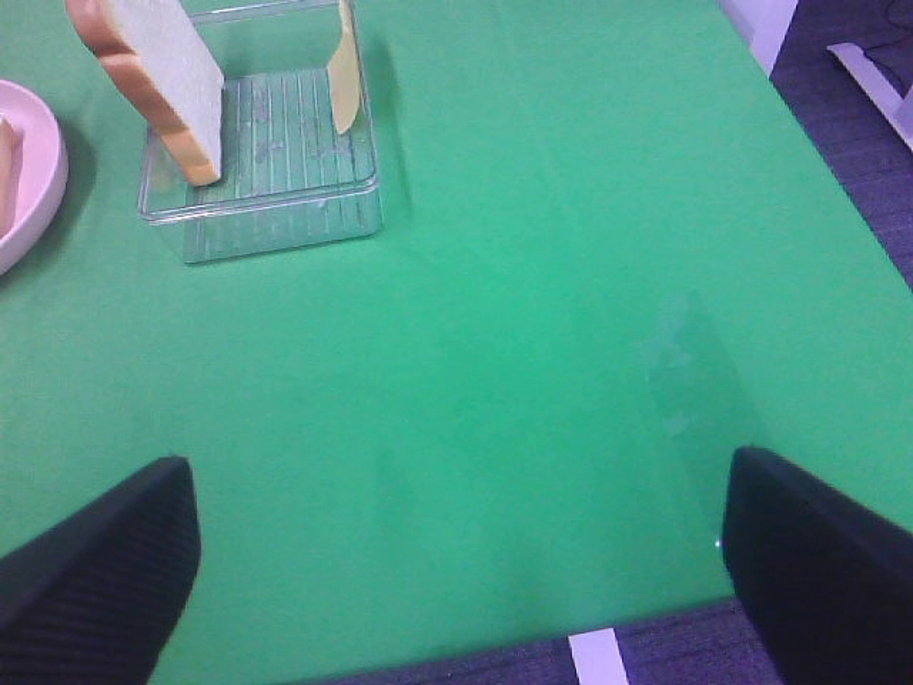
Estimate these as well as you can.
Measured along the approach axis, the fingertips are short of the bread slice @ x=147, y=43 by 12.8 inches.
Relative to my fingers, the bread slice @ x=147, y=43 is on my left.
